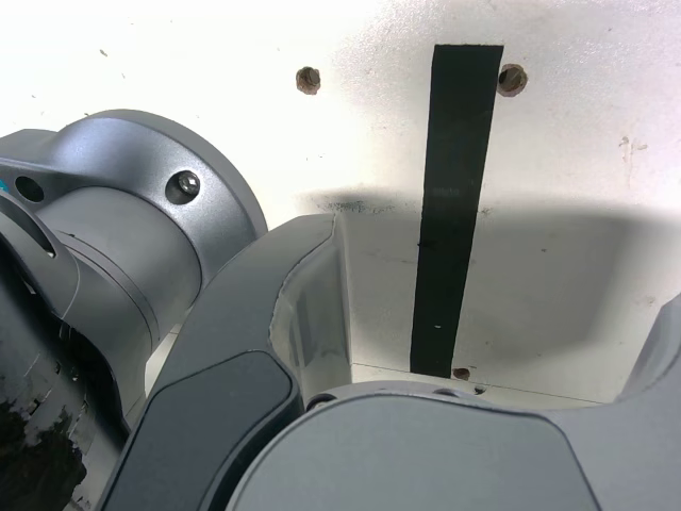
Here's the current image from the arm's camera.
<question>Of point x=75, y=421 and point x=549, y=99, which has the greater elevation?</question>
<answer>Point x=75, y=421</answer>
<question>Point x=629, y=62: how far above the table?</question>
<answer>0 millimetres</answer>
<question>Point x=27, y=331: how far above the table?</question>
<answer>90 millimetres</answer>
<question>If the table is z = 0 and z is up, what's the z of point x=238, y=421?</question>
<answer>109 millimetres</answer>
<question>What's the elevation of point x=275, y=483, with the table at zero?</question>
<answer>118 millimetres</answer>
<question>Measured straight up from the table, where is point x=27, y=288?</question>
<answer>84 millimetres</answer>
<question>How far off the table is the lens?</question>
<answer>141 millimetres</answer>
